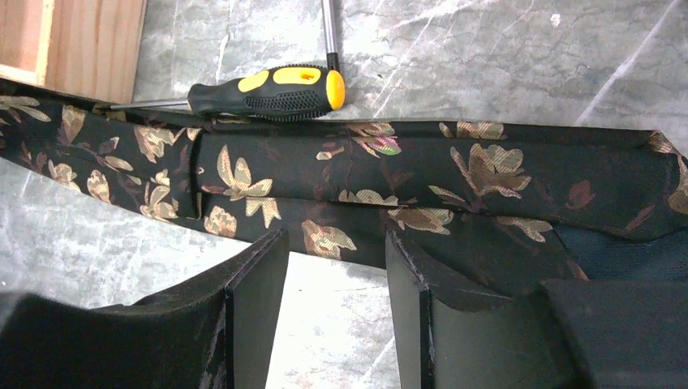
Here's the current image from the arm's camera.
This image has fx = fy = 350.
Estimate the camera's range to pixel column 30, row 204.
Answer:
approximately 24.3 centimeters
8 centimeters — is pixel column 651, row 275 closer than that to the camera? (Y/N)
Answer:
N
From where this photo was taken, how far away is pixel column 617, row 293?
Answer:
approximately 3.4 centimeters
Does the camera see pixel column 406, row 194 from a shorter distance than pixel column 458, row 313? (Y/N)
Answer:
N
Report the depth value at pixel column 172, row 151.
Answer:
approximately 18.5 centimeters
